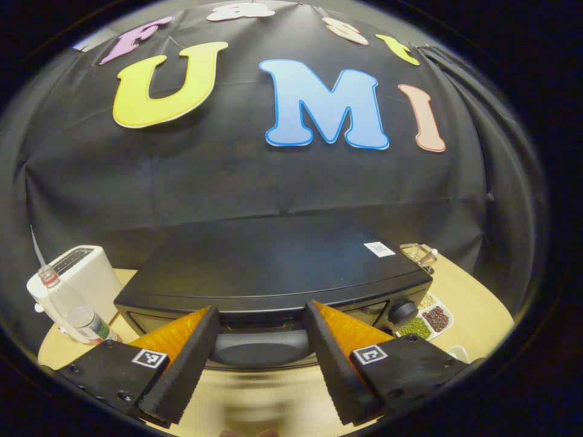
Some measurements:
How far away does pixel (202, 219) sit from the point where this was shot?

Somewhere near 439 millimetres.

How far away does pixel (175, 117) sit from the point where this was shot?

Somewhere near 329 millimetres.

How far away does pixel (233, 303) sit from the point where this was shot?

Somewhere near 143 millimetres.

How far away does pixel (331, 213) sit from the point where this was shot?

Somewhere near 502 millimetres.

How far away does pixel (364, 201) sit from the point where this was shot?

Somewhere near 509 millimetres.

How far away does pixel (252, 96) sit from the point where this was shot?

Somewhere near 368 millimetres.

